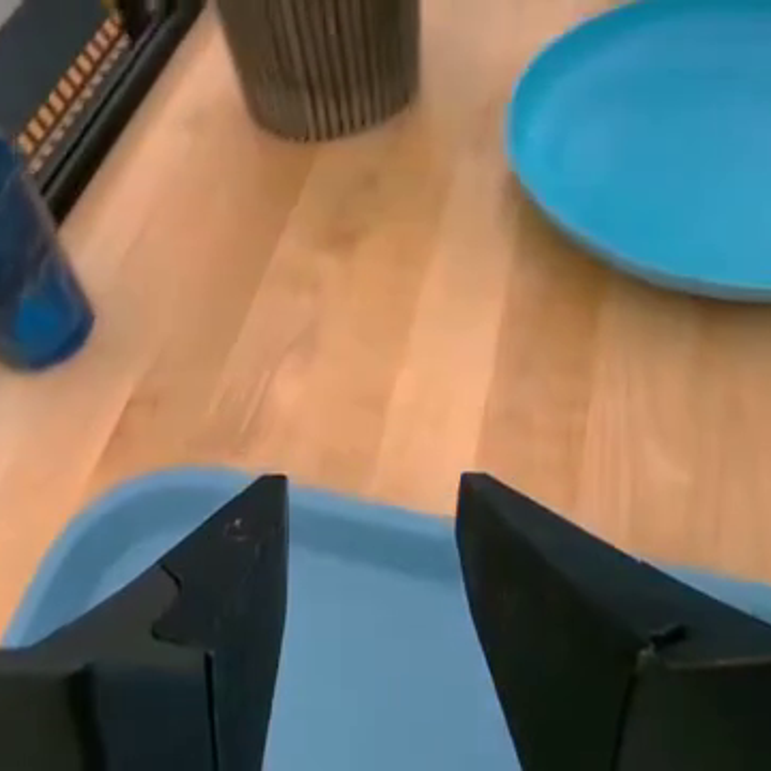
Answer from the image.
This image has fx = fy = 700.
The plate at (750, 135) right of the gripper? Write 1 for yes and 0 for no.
1

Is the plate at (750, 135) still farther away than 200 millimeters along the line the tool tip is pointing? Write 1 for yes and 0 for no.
1

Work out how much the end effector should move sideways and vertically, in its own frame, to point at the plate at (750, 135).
right: 239 millimeters; up: 59 millimeters

